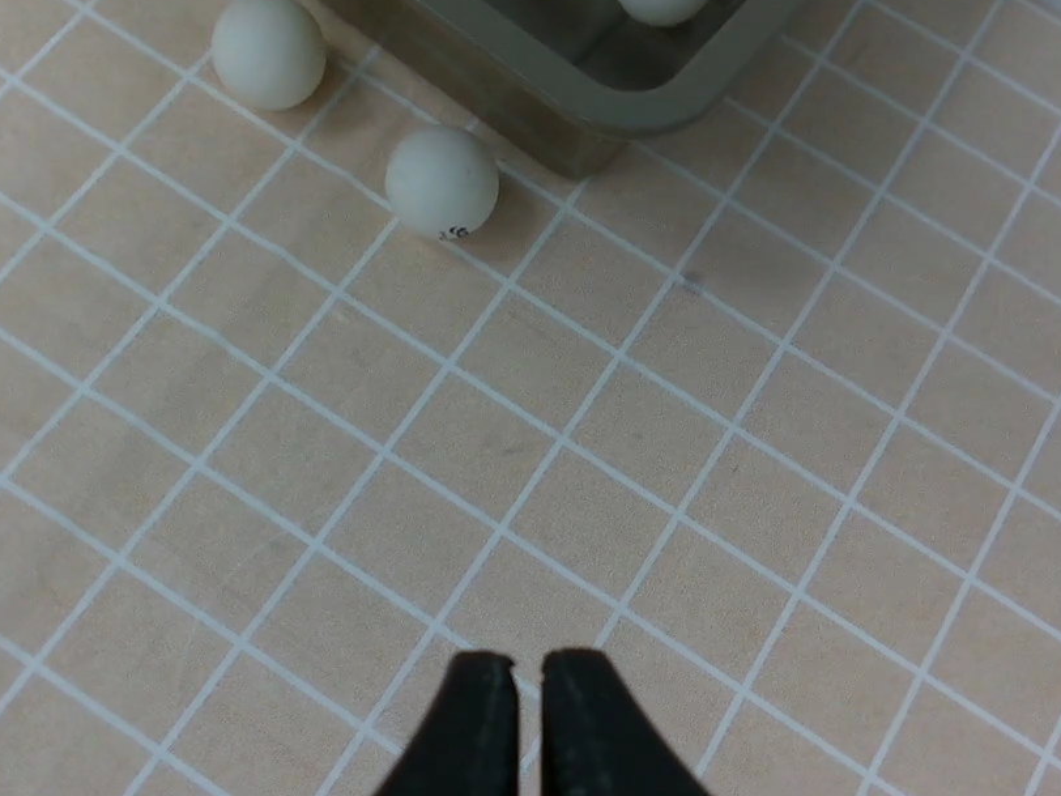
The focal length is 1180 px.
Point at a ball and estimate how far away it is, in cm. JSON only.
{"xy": [267, 34], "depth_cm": 41.0}
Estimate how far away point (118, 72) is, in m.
0.44
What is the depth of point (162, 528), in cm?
38.6
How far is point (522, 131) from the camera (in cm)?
42.8
